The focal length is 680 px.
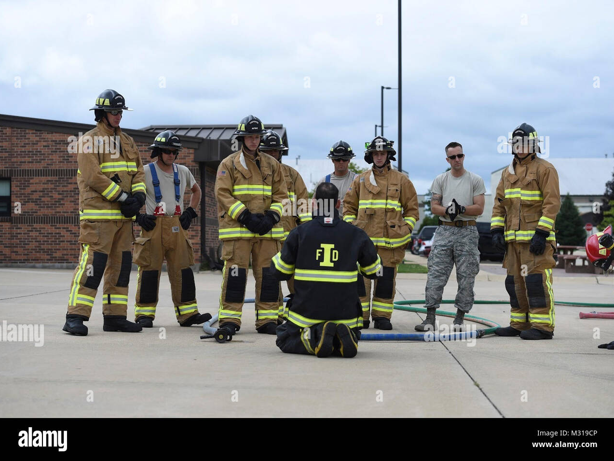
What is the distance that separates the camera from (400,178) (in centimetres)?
798

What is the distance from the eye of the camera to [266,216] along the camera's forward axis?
703 cm

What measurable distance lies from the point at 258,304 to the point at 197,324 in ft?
3.93

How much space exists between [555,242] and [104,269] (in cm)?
472

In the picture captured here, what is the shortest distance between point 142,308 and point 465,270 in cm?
370

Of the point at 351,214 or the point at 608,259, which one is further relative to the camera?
the point at 351,214

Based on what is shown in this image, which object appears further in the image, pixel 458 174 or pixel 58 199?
pixel 58 199

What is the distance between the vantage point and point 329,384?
4.55 meters

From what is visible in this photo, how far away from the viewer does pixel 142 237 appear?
302 inches

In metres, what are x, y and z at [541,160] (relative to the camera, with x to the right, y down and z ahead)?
(2.49, -0.74, 7.22)

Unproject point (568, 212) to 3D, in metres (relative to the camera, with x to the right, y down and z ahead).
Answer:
(22.52, -1.58, 58.57)

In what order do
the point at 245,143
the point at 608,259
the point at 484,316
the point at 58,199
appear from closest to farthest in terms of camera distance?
the point at 608,259, the point at 245,143, the point at 484,316, the point at 58,199

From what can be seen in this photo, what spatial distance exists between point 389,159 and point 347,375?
3.67m

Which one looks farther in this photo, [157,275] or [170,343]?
[157,275]

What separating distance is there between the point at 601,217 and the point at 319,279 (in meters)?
60.8

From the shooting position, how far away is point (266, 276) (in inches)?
283

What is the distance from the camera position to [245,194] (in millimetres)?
7161

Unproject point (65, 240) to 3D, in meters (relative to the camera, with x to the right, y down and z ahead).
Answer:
(-7.33, 0.29, 20.70)

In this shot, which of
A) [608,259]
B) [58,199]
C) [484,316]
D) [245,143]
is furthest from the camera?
[58,199]

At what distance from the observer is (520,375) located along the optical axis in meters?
4.95

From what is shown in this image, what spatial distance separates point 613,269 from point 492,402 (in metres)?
3.01

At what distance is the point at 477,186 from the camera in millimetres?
7724
